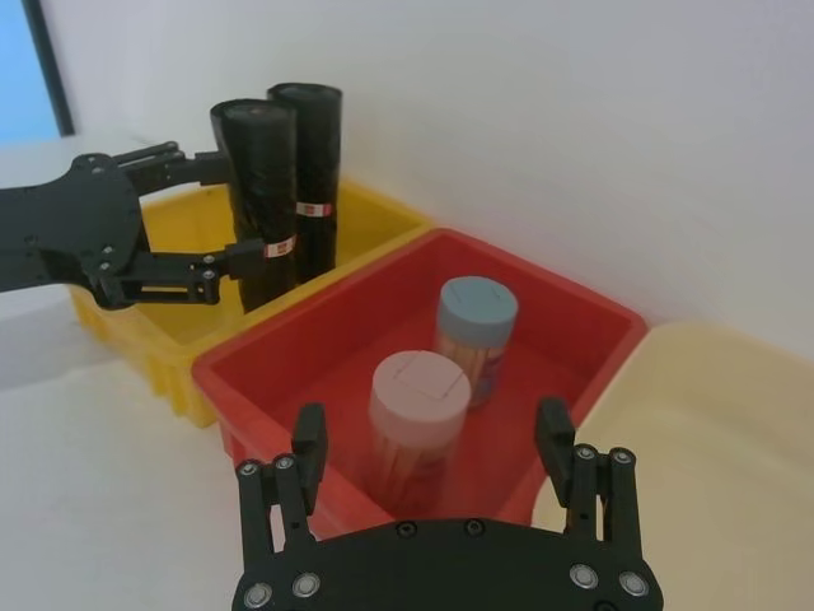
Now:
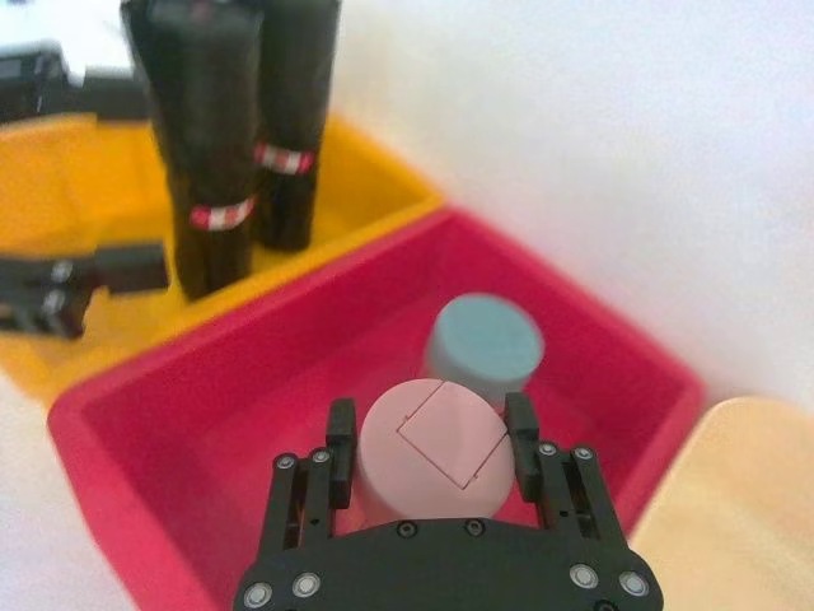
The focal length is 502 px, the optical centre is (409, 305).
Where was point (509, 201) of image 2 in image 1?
[481, 215]
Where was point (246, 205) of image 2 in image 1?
[291, 240]
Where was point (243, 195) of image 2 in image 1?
[289, 233]
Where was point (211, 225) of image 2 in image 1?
[269, 255]
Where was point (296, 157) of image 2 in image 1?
[320, 208]
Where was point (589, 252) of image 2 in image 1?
[546, 241]
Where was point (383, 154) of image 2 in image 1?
[383, 197]
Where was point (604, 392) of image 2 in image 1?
[575, 341]
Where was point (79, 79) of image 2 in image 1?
[193, 161]
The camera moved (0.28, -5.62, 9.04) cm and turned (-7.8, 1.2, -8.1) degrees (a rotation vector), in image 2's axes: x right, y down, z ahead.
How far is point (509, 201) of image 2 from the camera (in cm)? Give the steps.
Match in image 1: (481, 215)
Lens distortion: small
Corrected for the turn = (481, 215) rotated by (7.8, -1.2, 8.1) degrees = (490, 154)
Shift in y = 154 - 201 = -47 px
Pixels from centre = 154 - 305 = -151 px
Depth = (focal length * move down - pixels from centre * move ahead) / shift = (502 * (-5.62) - (-151) * 9.04) / (-47) = (-2821.24 - (-1365.04)) / (-47) = -1456.2 / (-47) = 31.0 cm
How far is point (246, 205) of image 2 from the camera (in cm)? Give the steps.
Match in image 1: (291, 240)
Lens distortion: small
Corrected for the turn = (291, 240) rotated by (7.8, -1.2, 8.1) degrees = (292, 151)
Shift in y = 151 - 205 = -54 px
Pixels from centre = 151 - 305 = -154 px
Depth = (focal length * move down - pixels from centre * move ahead) / shift = (502 * (-5.62) - (-154) * 9.04) / (-54) = (-2821.24 - (-1392.16)) / (-54) = -1429.08 / (-54) = 26.5 cm
